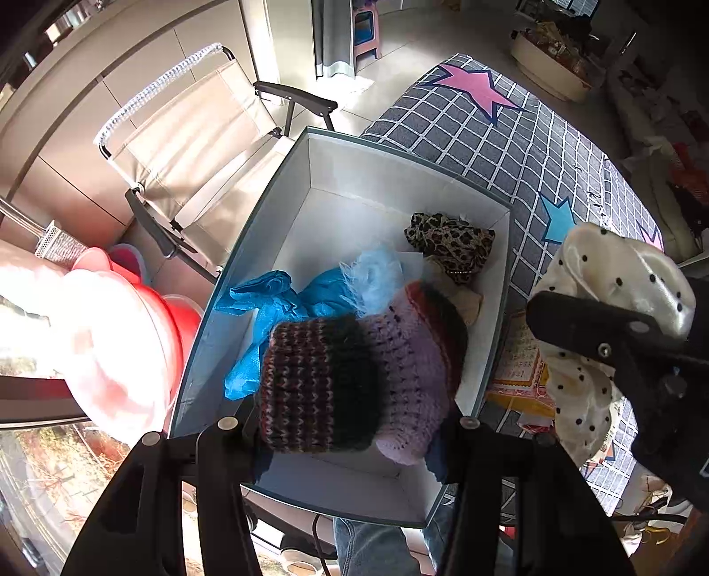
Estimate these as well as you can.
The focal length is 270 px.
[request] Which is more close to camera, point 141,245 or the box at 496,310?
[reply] the box at 496,310
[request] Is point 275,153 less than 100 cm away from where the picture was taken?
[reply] yes
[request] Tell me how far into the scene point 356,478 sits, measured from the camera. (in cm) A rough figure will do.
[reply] 22 cm
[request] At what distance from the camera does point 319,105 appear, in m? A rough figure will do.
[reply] 0.49 m
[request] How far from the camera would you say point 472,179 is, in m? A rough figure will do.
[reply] 0.32 m
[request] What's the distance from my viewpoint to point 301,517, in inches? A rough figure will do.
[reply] 26 in
